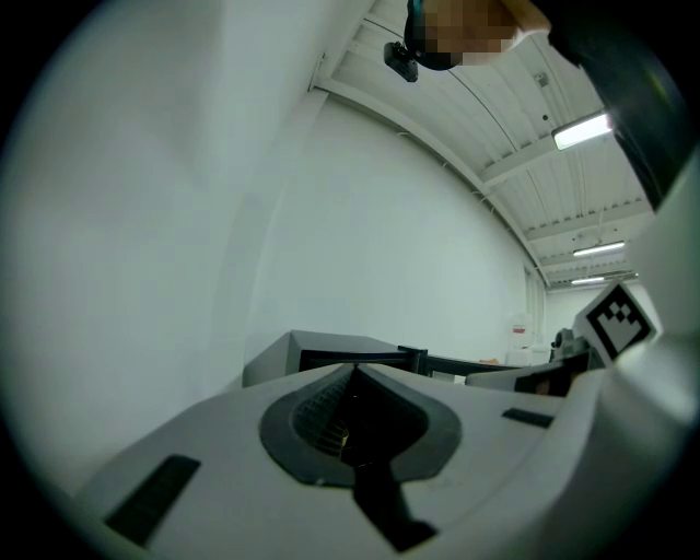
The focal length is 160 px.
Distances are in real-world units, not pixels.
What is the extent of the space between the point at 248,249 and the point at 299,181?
0.423 metres

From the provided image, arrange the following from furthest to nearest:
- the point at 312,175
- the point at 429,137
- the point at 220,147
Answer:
the point at 429,137
the point at 312,175
the point at 220,147

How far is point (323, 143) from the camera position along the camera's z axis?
80.4 cm

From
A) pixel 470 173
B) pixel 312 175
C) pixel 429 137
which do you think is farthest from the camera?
pixel 470 173

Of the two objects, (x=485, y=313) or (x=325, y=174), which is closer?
(x=325, y=174)

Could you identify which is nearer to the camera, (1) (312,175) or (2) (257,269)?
(2) (257,269)

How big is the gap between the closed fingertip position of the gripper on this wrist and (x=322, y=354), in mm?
308

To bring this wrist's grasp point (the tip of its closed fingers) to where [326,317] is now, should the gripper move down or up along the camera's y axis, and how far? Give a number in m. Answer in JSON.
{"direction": "down", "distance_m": 0.122}

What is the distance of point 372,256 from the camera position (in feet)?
2.854

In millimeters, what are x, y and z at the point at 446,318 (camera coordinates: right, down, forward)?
(698, 291, 1096)

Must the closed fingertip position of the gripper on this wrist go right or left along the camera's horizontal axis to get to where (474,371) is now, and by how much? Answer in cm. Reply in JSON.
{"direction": "right", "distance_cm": 31.7}

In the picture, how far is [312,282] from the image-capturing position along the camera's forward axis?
0.721m

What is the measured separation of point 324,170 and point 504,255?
2.376 m

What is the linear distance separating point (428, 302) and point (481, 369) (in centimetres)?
71.0

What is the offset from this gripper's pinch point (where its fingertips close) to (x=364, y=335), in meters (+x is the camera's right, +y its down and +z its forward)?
(0.059, 0.231, 0.699)

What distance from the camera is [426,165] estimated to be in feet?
3.855

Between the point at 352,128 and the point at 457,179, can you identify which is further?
the point at 457,179

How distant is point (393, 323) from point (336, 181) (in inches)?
33.34

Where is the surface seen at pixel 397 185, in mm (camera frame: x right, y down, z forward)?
(311, -636, 1006)

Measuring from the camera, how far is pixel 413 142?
3.805 feet

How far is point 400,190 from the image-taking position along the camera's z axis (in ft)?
3.326

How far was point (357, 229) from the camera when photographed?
846 mm

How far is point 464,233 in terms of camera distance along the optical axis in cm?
129.4

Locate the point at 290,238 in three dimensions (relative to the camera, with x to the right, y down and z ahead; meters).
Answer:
(-0.270, -0.179, 0.695)

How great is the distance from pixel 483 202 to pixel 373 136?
158.4cm

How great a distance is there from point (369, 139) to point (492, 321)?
207.9cm

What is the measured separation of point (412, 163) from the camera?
1.108 m
